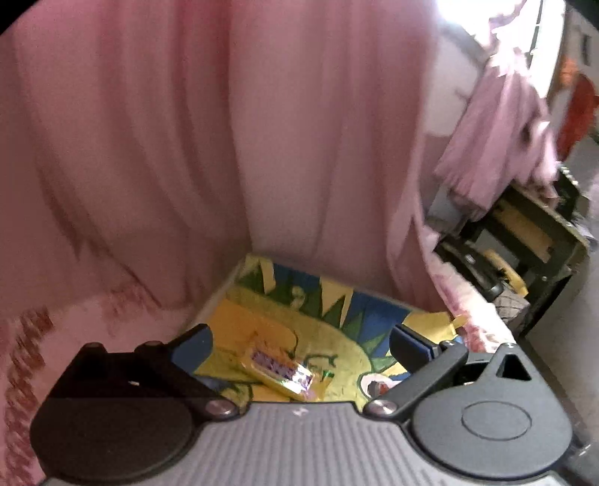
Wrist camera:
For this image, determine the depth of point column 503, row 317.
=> 44.5 centimeters
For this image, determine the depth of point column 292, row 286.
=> 41.8 centimeters
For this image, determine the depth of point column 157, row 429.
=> 4.7 centimeters
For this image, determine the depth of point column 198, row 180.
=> 36.0 centimeters
